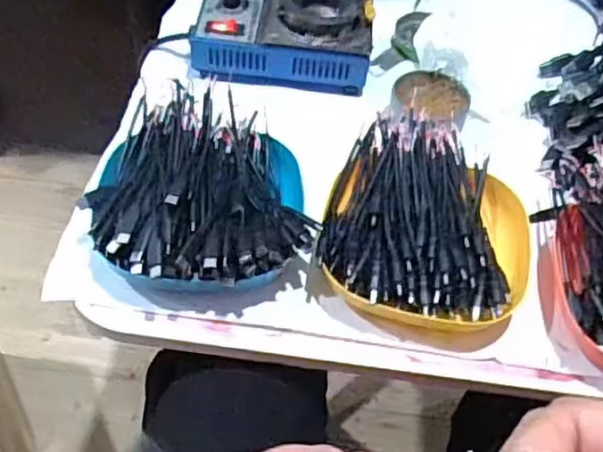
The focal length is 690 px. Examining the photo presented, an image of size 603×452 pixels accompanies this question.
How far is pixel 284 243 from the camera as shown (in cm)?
44.0

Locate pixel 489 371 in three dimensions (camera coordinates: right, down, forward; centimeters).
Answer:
(11.8, 9.1, 43.4)

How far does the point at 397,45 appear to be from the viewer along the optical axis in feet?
2.083

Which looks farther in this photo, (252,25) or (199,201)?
(252,25)

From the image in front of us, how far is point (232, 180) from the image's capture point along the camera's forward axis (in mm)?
474

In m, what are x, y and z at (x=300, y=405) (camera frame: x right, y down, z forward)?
(-0.001, 0.139, 0.537)

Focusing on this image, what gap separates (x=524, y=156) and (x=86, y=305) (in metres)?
0.356

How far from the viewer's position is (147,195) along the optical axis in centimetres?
44.7

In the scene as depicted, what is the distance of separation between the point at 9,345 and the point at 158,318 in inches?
24.42

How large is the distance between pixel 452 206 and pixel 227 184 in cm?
15.4

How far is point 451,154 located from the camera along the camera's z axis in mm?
502

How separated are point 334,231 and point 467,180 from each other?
0.112m

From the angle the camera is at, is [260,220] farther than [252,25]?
No

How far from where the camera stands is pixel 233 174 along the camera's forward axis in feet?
1.576

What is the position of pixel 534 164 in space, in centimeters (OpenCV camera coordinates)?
(18.7, -4.9, 55.2)

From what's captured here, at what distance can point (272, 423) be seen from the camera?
1.702 feet

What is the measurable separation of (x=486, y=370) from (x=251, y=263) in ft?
0.533

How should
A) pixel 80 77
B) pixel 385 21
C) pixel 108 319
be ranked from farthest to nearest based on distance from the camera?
pixel 80 77 > pixel 385 21 > pixel 108 319

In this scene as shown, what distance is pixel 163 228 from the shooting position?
16.86 inches

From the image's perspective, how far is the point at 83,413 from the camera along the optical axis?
2.975ft

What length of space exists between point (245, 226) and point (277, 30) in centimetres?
21.1

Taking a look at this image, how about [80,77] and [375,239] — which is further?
[80,77]

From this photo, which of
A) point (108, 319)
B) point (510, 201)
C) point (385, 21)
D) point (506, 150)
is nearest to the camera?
point (108, 319)
